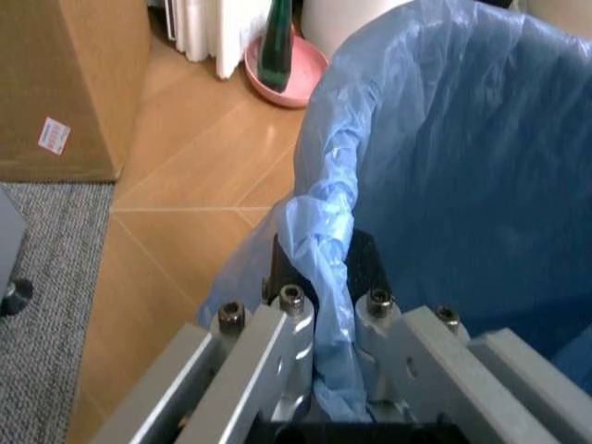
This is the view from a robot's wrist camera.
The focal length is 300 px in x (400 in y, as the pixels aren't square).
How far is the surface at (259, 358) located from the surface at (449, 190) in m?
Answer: 0.180 metres
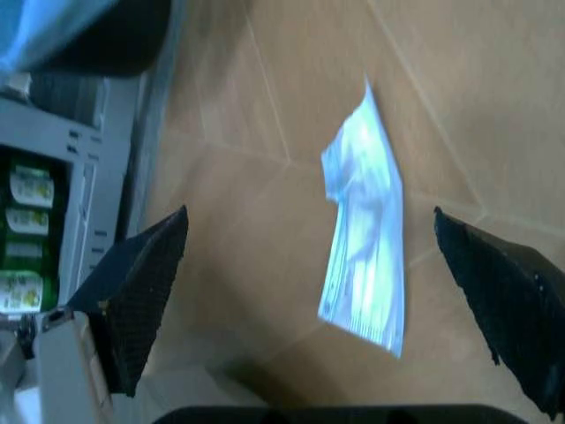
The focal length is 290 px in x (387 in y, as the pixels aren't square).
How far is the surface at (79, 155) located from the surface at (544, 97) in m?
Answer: 0.684 metres
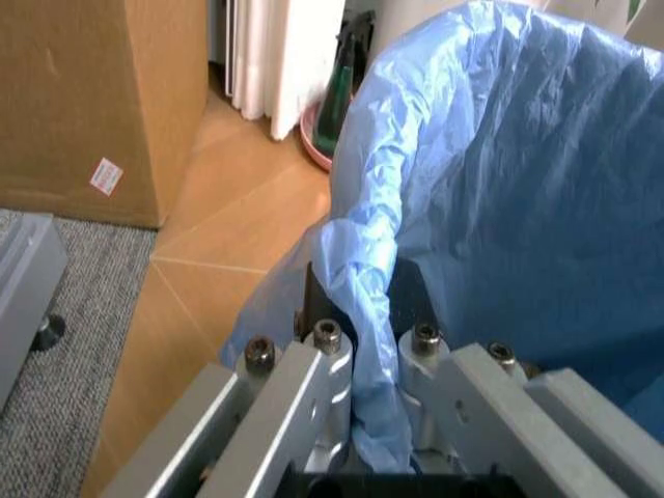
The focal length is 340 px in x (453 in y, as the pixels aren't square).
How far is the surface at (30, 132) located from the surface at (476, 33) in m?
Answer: 0.525 metres
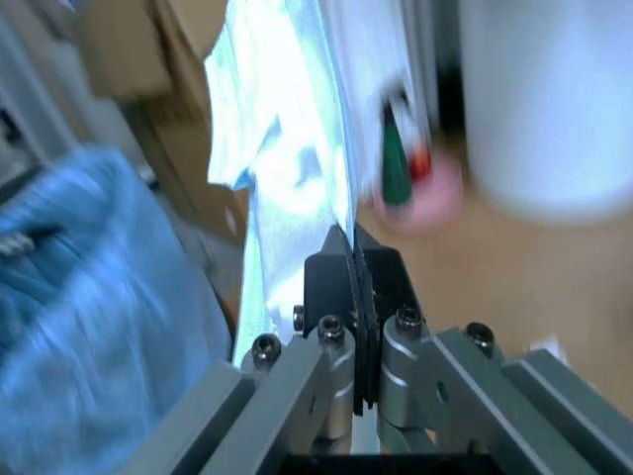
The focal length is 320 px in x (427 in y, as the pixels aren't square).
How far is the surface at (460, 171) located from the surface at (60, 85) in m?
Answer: 1.585 metres
